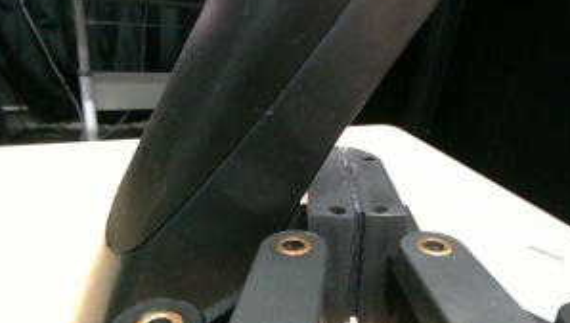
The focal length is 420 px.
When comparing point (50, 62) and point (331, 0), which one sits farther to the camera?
point (50, 62)

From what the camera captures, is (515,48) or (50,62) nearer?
(515,48)

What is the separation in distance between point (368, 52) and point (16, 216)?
36.9 centimetres

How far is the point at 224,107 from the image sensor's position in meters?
0.08

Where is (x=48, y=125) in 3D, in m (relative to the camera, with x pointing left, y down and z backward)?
(1.102, -0.167, -2.021)

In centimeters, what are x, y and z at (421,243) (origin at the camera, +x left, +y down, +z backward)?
(-2.5, 1.5, -7.5)

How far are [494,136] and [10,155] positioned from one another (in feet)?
4.11

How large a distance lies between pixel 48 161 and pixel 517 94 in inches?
47.38

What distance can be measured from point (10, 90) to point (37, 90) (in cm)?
11.2

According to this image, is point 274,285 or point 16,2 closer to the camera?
point 274,285

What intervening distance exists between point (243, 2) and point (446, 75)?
1.51 metres

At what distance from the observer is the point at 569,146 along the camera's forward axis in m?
1.05

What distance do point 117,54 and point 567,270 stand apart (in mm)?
2056

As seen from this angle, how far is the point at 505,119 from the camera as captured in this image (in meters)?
1.23

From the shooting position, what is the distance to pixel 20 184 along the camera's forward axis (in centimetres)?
40.0

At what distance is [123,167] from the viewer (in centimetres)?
45.2

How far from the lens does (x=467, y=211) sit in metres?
0.44

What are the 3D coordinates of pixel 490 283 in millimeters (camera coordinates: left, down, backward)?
(-32, 19, -62)

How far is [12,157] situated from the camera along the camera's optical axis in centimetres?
44.6

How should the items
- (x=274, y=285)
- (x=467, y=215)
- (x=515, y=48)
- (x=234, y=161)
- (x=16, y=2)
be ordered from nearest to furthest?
(x=274, y=285) → (x=234, y=161) → (x=467, y=215) → (x=515, y=48) → (x=16, y=2)

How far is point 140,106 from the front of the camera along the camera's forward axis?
1756 mm

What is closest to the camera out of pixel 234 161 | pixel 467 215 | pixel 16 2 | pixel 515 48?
pixel 234 161

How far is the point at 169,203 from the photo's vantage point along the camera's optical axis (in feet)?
0.29
